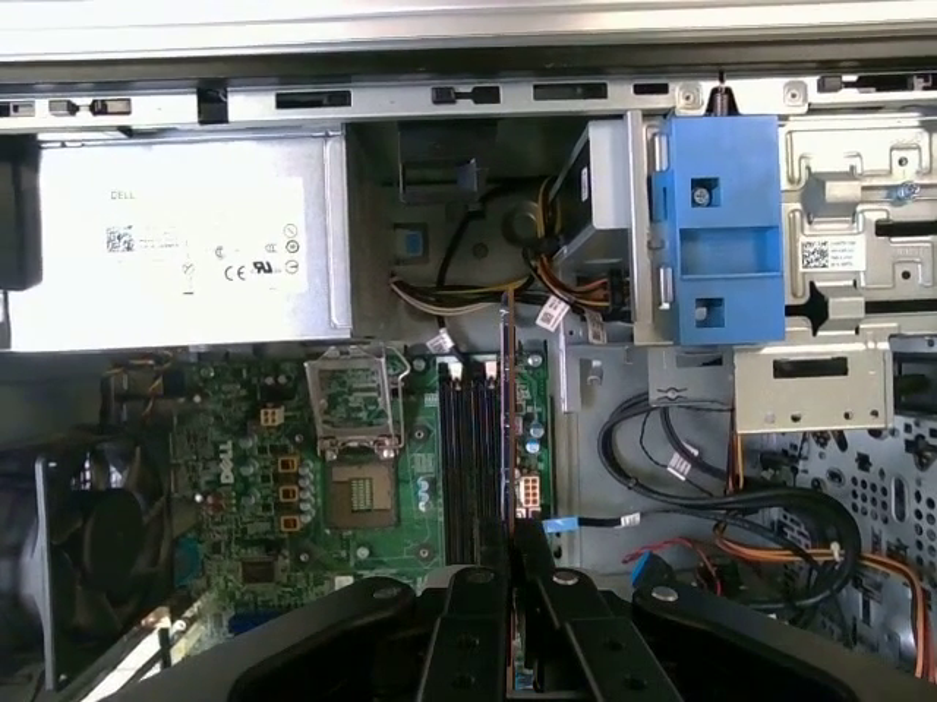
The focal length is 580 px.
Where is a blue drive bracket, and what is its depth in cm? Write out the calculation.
Position in the image: (718, 190)
Endpoints: (714, 117), (720, 344)
Apparent size = sqrt((720 - 714)**2 + (344 - 117)**2) = 227 px
True size ~ 8.1 cm
Depth = focal length * true size / apparent size = 580 * 8.1 / 227 = 20.7 cm
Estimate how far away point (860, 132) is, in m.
0.213
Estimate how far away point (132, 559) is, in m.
0.276
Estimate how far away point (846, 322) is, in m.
0.213
